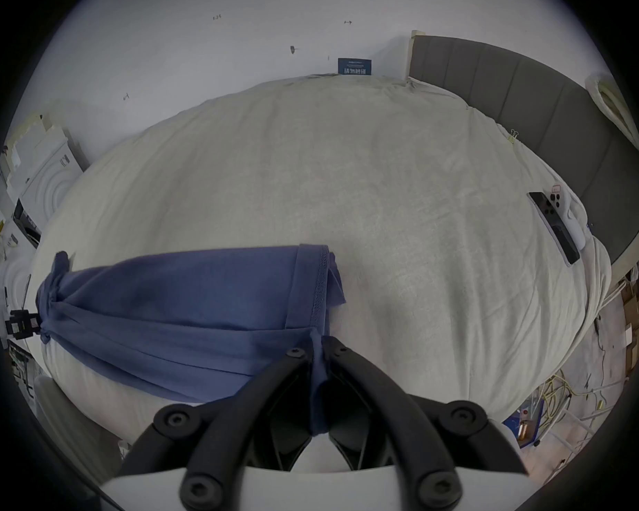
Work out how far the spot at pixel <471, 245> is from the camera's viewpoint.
16.5 centimeters.
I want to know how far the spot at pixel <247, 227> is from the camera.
18.7 centimeters.
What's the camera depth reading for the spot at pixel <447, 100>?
41.5 centimeters.
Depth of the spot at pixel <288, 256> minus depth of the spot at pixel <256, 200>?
-4.2 centimeters.
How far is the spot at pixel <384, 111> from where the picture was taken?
33.7 centimeters.
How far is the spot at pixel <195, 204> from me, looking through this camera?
21.1 centimeters.
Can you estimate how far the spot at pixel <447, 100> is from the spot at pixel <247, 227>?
71.9 centimeters.
